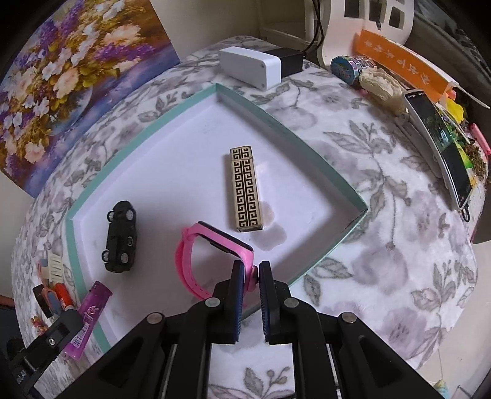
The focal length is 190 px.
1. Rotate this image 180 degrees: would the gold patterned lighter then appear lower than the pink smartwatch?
Yes.
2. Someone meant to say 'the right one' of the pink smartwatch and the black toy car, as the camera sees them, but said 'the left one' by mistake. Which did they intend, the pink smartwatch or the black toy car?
The pink smartwatch.
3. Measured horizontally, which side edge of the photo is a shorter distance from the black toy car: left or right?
Left.
